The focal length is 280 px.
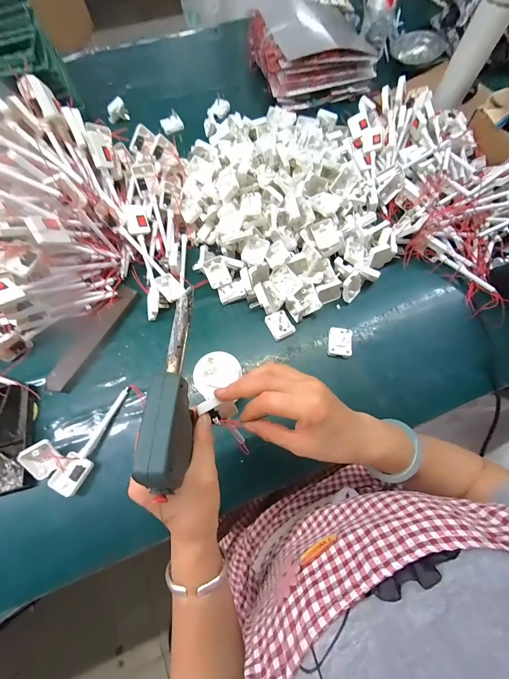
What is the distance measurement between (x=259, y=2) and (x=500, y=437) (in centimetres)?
222.1

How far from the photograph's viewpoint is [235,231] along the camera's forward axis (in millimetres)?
468

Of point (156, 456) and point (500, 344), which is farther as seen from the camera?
point (500, 344)

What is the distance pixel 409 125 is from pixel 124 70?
746 millimetres

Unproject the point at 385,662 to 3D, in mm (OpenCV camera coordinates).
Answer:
(83, 203, 176)

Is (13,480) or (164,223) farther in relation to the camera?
(164,223)

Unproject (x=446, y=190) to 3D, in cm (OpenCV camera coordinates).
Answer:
(36.9, -28.7, 53.6)

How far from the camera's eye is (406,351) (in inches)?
18.13

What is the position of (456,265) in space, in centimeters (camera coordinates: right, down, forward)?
(37.0, -13.5, 50.9)

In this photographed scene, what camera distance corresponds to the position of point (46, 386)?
0.45m

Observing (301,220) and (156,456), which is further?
(301,220)

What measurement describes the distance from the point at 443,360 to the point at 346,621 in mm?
389

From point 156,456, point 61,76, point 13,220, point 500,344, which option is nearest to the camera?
point 156,456

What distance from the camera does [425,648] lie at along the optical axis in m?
0.17

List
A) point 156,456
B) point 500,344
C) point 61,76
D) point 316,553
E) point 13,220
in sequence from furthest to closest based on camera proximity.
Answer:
point 61,76 > point 500,344 > point 13,220 > point 316,553 > point 156,456

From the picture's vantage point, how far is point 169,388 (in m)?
0.23

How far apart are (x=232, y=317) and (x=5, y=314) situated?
0.34 m

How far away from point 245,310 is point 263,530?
0.34 m

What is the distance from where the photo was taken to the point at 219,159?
52.0cm

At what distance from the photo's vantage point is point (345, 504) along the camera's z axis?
302 millimetres

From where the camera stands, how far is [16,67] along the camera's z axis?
53.1cm

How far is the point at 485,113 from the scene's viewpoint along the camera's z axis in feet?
1.82

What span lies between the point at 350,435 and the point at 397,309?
1.046 feet
